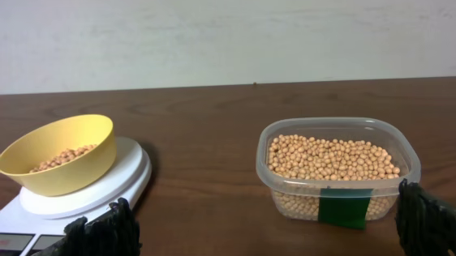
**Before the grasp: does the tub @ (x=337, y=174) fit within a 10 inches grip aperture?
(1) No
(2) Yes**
2

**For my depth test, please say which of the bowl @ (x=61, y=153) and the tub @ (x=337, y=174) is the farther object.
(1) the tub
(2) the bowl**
2

